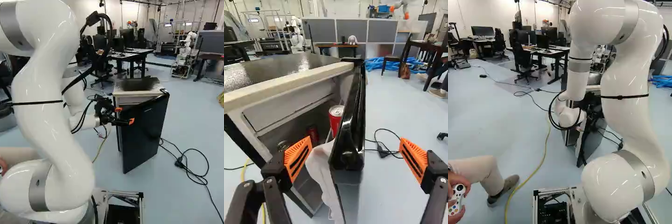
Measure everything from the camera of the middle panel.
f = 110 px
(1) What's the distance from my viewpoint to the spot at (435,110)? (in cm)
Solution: 142cm.
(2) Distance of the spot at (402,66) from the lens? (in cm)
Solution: 256cm.
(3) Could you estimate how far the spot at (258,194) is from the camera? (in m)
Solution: 0.11m.
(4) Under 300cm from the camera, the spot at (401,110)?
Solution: Yes.
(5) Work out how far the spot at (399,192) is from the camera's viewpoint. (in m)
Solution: 0.71m.
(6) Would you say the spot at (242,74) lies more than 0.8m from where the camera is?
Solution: No.
